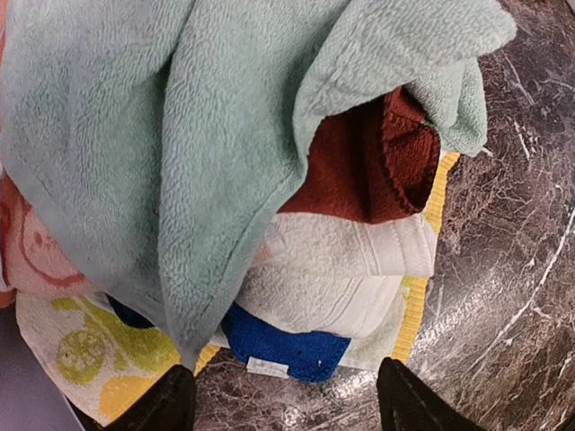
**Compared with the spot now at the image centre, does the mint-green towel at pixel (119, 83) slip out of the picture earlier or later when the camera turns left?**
later

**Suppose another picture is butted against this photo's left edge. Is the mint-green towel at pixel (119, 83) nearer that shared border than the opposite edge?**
yes

